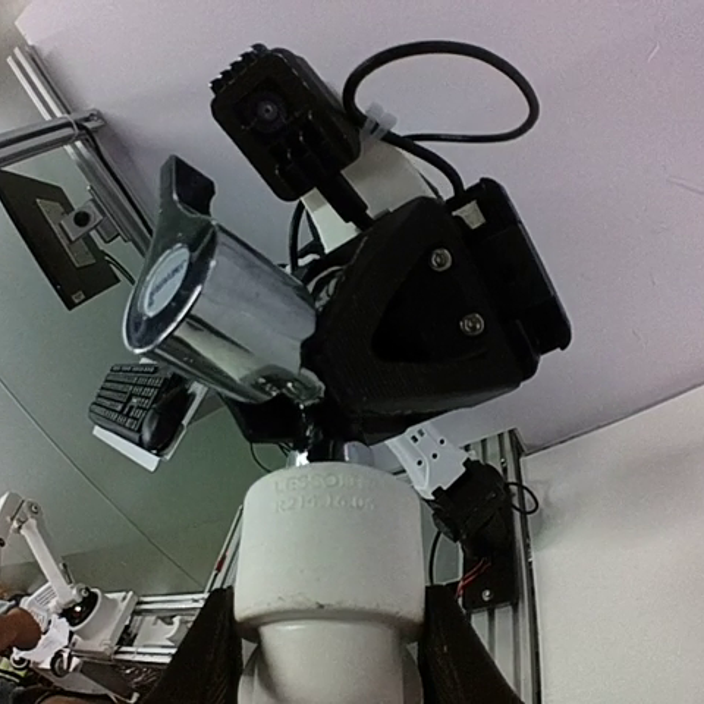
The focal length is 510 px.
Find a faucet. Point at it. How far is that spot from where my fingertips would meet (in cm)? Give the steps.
Where the fingertips would meet: pixel (343, 605), depth ≈ 9.4 cm
Faucet: pixel (219, 316), depth ≈ 8.6 cm
Ahead = object depth − fingertip depth = 8.6 − 9.4 = -0.8 cm
Right of the fingertips ≈ -2.2 cm
Down from the fingertips ≈ -5.8 cm
Distance = √(ahead² + right² + down²) = √((-0.8)² + (-2.2)² + (-5.8)²) = 6.3 cm
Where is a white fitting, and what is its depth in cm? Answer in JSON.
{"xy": [327, 550], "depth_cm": 8.2}
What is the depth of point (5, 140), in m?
0.443
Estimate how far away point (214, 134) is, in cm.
58.5
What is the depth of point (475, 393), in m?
0.136
